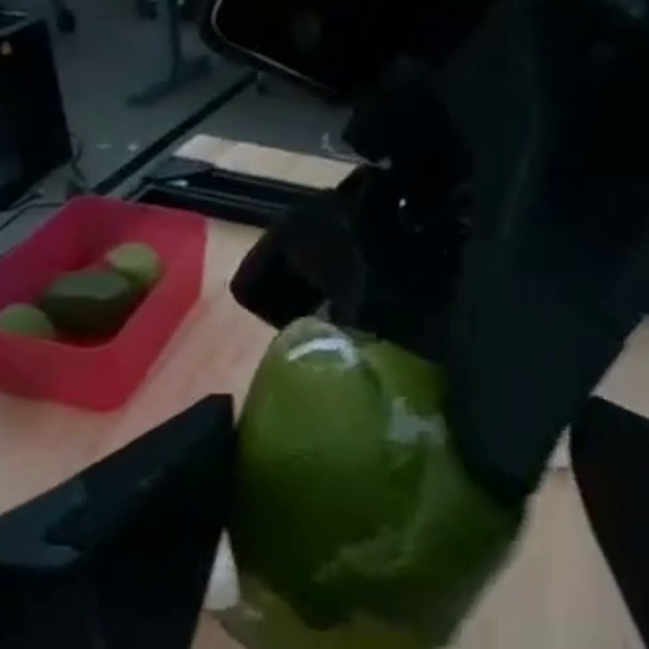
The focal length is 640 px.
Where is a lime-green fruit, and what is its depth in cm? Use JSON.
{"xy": [372, 537], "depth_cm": 8.5}
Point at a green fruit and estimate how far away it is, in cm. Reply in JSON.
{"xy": [22, 321], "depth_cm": 43.5}
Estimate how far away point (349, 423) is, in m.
0.086
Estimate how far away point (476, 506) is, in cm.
8.5
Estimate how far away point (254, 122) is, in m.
2.958
